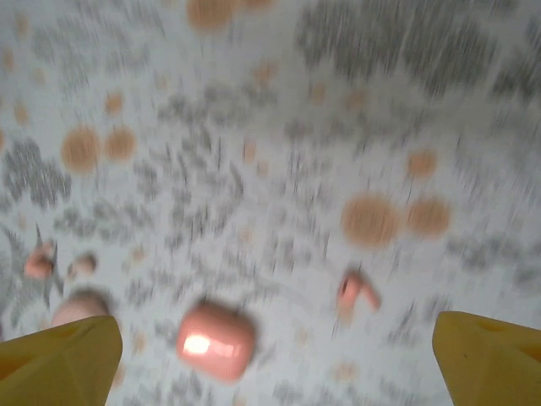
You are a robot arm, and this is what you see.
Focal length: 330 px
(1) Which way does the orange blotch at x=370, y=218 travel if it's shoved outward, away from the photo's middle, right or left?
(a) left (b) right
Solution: (b) right
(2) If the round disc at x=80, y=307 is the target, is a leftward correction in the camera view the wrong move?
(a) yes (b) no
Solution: (b) no
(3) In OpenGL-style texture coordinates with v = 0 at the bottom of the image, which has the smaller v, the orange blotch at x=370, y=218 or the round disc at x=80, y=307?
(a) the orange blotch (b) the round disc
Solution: (b) the round disc
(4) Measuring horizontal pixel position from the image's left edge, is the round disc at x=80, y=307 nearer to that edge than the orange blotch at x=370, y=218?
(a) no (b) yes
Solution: (b) yes
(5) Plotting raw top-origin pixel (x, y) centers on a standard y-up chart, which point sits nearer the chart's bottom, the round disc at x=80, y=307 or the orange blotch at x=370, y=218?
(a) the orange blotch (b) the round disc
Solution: (a) the orange blotch
